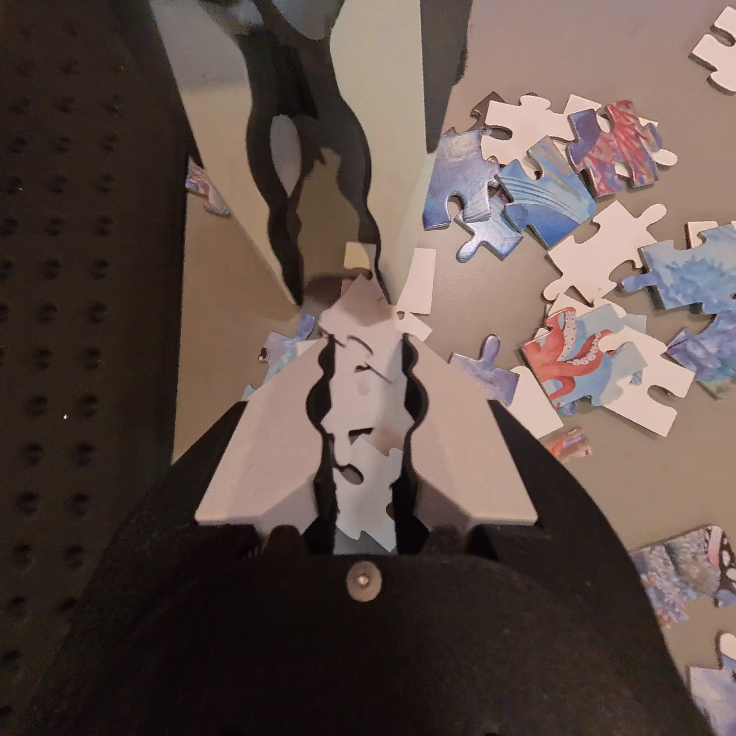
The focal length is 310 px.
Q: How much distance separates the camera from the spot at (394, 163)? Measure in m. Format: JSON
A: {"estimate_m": 0.100}
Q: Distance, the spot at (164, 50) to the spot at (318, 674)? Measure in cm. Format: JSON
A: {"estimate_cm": 15.2}
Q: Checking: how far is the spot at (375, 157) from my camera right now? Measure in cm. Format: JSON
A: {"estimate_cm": 10.0}
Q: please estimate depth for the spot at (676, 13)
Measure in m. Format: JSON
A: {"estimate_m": 0.168}
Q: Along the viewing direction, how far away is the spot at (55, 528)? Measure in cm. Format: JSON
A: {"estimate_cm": 13.5}
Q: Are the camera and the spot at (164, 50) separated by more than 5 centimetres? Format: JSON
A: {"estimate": true}
